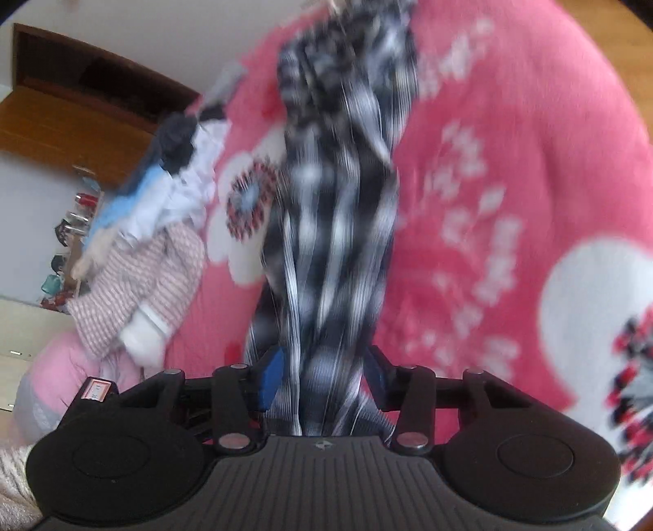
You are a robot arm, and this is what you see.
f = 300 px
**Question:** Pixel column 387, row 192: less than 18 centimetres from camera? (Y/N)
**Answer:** N.

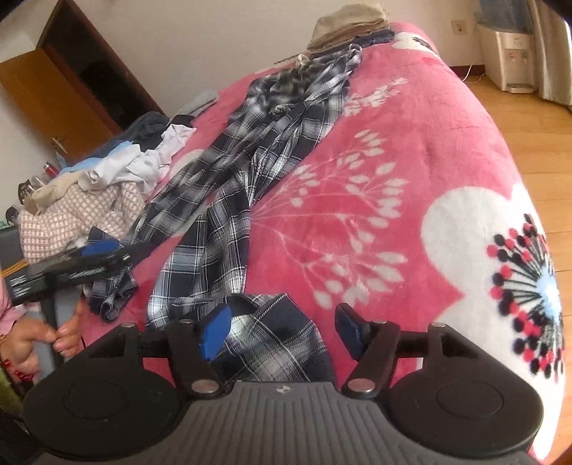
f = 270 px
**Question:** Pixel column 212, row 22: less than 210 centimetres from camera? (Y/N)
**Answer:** Y.

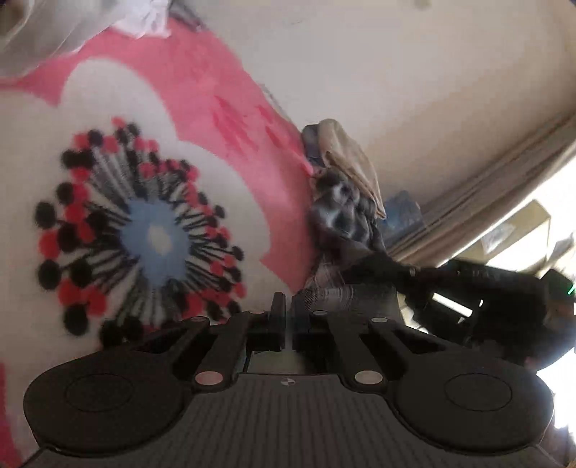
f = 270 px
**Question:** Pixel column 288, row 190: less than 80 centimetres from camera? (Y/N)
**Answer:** Y.

